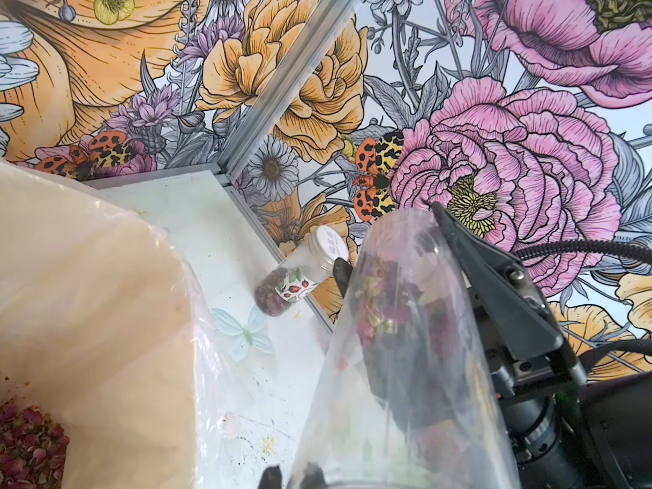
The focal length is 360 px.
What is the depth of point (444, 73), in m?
0.546
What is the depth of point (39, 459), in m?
0.308
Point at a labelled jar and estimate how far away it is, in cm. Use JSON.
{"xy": [305, 269], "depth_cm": 54.3}
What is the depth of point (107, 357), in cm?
23.4
